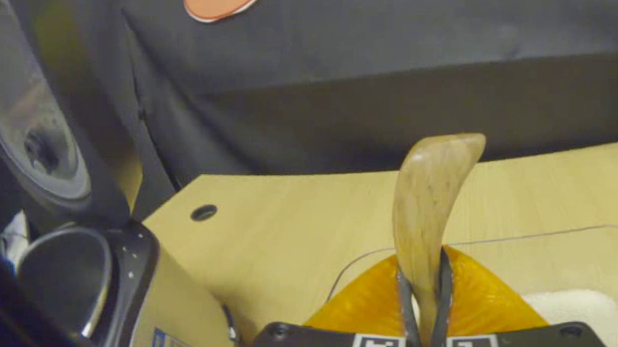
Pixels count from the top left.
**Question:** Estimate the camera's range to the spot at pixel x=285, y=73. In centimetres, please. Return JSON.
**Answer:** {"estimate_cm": 58.1}

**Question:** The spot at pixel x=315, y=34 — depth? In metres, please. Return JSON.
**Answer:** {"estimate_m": 0.507}

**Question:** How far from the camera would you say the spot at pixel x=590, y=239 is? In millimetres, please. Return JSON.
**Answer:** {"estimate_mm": 231}

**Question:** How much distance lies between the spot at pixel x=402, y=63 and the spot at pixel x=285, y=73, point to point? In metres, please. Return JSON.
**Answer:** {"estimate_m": 0.229}

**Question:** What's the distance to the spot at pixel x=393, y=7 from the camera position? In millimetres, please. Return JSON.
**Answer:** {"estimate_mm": 414}

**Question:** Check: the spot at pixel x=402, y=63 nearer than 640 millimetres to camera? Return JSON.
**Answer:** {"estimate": true}

